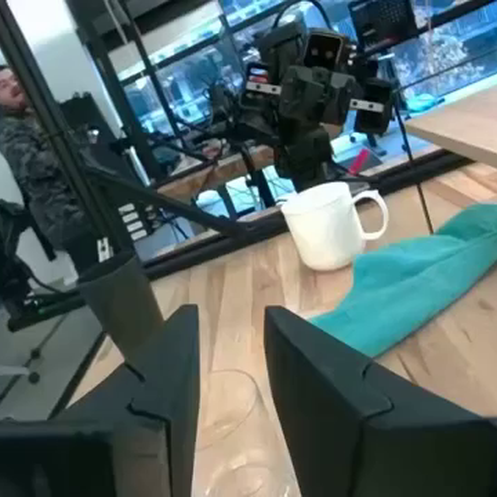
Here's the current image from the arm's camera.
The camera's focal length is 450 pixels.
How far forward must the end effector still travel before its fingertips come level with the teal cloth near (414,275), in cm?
roughly 31.2 centimeters

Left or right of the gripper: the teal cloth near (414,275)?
right

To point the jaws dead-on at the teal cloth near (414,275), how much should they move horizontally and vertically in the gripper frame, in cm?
20.2 centimeters to the right; 12.6 centimeters down

